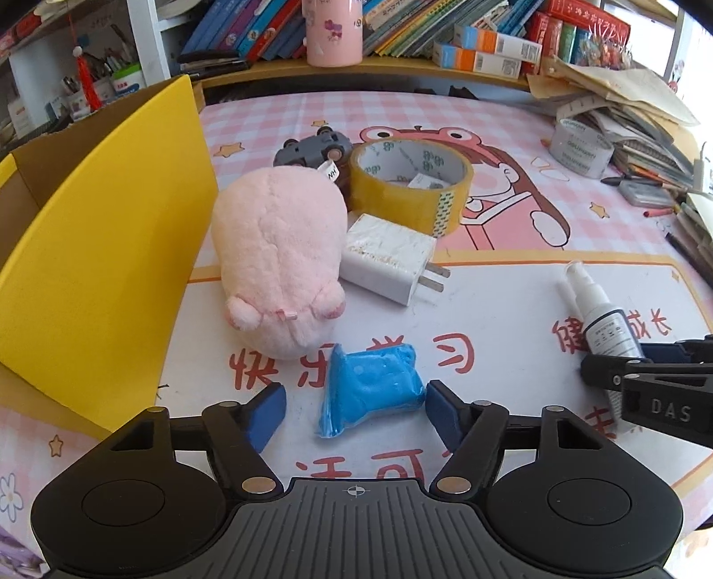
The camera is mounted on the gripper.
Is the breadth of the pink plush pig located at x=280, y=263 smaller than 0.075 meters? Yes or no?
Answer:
Yes.
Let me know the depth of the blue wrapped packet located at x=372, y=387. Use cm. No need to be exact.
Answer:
About 14 centimeters.
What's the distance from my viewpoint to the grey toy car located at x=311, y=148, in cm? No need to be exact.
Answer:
About 23 centimeters.
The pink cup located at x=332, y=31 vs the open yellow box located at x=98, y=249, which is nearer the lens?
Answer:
The open yellow box.
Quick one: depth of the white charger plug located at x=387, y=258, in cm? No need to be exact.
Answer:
About 18 centimeters.
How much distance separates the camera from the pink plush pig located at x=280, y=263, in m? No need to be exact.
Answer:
About 0.13 meters.
